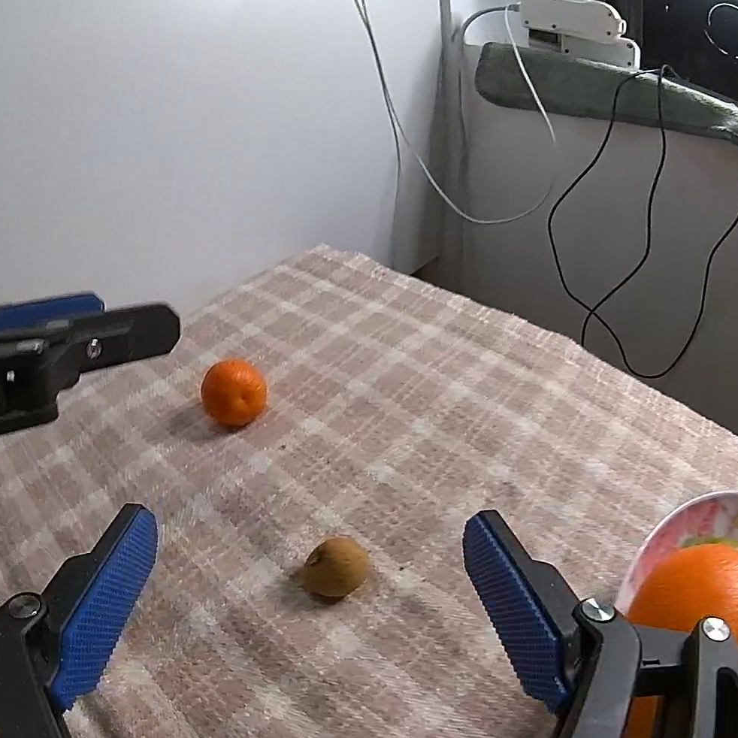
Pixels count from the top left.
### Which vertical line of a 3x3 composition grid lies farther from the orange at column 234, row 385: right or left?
right

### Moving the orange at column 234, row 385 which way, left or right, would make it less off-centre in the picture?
right

